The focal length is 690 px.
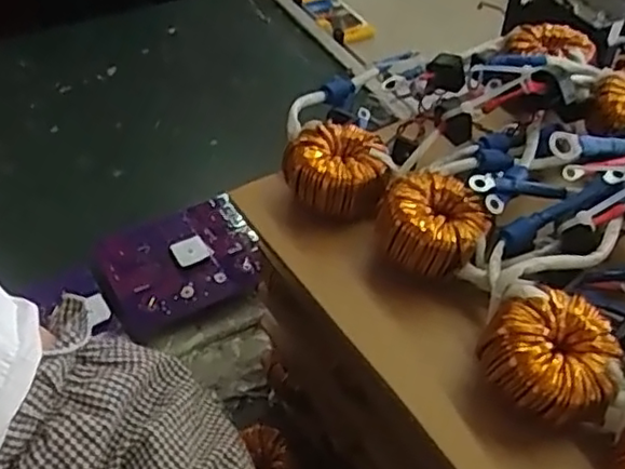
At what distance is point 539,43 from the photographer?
49.7cm

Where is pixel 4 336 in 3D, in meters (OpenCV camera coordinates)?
(-0.122, 0.041, 0.271)

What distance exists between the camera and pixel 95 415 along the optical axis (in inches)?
11.52

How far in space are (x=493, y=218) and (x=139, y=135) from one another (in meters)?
0.591

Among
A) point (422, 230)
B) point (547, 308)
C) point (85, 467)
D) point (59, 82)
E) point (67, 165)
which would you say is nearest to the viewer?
point (85, 467)

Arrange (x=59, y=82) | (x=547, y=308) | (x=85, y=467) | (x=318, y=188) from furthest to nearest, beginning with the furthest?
(x=59, y=82)
(x=318, y=188)
(x=547, y=308)
(x=85, y=467)

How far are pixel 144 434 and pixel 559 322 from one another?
20.1 centimetres

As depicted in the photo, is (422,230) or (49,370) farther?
(422,230)

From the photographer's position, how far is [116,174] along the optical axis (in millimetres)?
820

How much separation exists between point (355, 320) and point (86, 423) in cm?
14.8

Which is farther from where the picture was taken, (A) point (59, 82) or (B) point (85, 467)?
(A) point (59, 82)

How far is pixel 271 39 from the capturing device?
1.038 m

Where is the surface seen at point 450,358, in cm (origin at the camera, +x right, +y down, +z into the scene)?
(7.1, 6.3, 35.1)

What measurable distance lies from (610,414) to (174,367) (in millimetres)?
208

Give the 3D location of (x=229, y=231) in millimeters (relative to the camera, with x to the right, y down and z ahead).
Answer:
(-83, -3, 679)

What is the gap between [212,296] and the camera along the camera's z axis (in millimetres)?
669

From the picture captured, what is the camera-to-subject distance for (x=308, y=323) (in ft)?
1.523

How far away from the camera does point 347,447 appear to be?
483 mm

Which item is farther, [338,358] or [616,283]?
[338,358]

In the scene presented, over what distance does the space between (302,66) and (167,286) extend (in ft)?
1.449

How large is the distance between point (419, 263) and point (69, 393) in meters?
0.191

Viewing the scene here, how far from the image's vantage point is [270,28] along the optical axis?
105.8 centimetres

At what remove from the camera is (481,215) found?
0.375m
